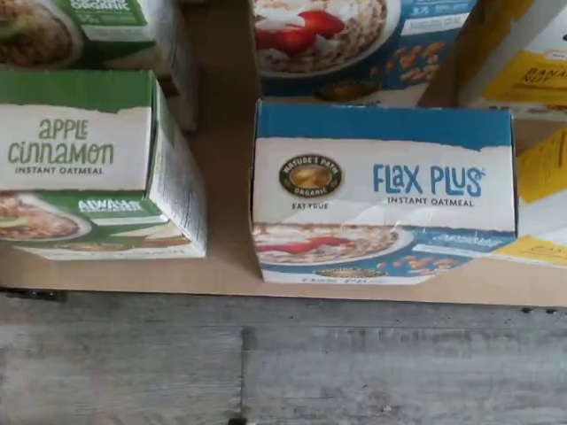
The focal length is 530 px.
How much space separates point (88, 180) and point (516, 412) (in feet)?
1.458

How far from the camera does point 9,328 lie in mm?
514

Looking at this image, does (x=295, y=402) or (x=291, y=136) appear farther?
(x=295, y=402)

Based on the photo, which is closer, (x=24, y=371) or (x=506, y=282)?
(x=506, y=282)

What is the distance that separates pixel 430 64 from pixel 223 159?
0.187 metres

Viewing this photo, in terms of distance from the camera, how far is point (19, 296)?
46.3cm

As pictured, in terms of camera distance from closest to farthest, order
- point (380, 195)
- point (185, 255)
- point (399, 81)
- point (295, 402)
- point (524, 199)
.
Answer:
point (380, 195) < point (524, 199) < point (399, 81) < point (185, 255) < point (295, 402)

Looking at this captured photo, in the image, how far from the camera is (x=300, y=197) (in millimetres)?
247

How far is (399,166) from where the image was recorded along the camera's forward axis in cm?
25.0

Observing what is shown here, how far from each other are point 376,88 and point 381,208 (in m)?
0.174

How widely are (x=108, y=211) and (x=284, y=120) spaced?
97 millimetres

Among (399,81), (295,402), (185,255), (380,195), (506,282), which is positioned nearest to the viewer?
(380,195)

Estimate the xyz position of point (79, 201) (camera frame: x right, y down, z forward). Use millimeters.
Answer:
(-98, -10, 249)

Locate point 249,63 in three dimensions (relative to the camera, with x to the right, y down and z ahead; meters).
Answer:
(-0.037, -0.141, 0.474)

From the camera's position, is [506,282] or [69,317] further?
[69,317]

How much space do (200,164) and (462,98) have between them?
0.233 m

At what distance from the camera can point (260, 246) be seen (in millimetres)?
280

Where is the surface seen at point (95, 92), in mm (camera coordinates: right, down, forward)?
(-94, -62, 257)

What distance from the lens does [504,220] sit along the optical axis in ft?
0.812

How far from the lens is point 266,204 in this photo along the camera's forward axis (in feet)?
0.811

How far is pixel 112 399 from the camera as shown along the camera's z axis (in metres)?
0.503

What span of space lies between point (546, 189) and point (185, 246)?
234 millimetres

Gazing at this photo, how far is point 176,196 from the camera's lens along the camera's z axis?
307 millimetres
